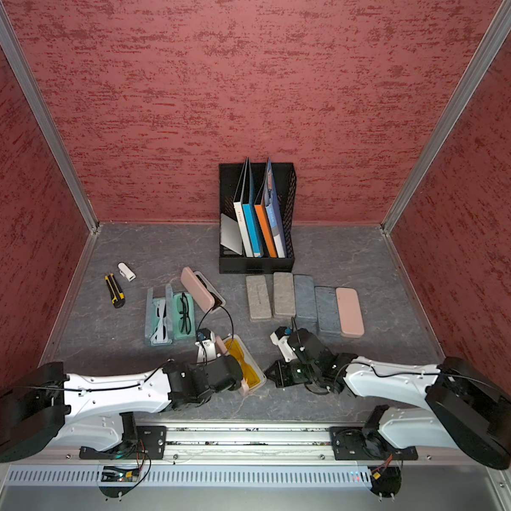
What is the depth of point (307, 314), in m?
0.945
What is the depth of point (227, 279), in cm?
106.6
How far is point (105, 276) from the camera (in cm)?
106.2
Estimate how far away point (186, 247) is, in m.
1.160
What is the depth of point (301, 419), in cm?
79.4
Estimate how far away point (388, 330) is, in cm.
95.4
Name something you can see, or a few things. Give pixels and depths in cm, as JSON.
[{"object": "pink case dark sunglasses", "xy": [210, 301], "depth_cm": 92.6}, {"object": "blue folder", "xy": [279, 235], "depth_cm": 94.7}, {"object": "aluminium base rail", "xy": [348, 443], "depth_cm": 75.1}, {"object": "black mesh file holder", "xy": [232, 261], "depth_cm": 102.9}, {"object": "white grey book", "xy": [232, 236], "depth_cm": 111.4}, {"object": "grey case white glasses", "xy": [159, 311], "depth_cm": 96.1}]
